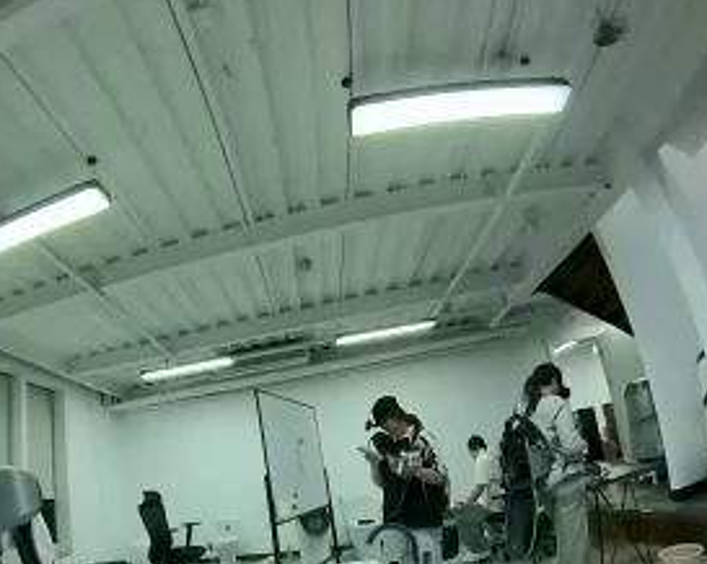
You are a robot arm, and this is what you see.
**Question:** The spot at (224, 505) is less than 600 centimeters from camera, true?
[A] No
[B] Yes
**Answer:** [B]

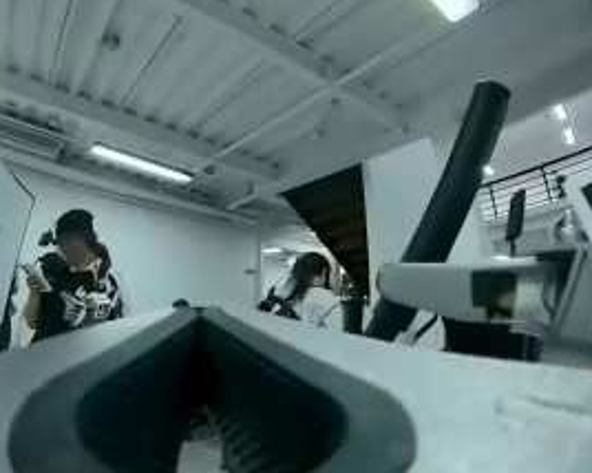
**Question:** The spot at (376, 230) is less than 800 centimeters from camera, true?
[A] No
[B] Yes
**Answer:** [B]

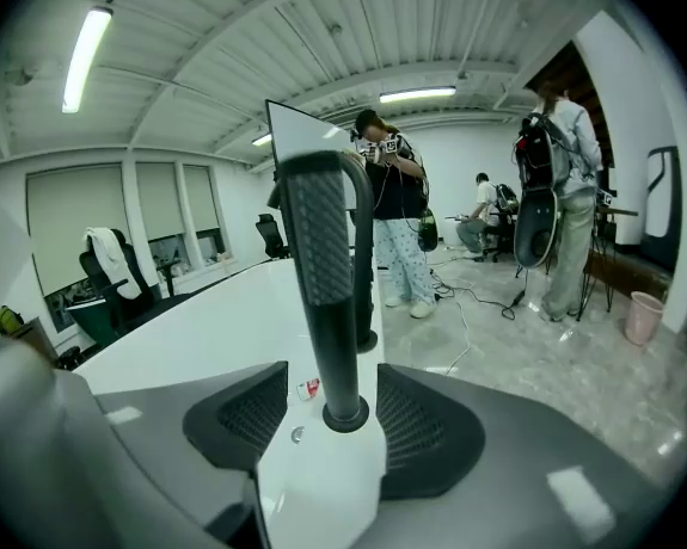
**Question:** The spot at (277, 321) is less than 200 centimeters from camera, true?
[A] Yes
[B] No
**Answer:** [A]

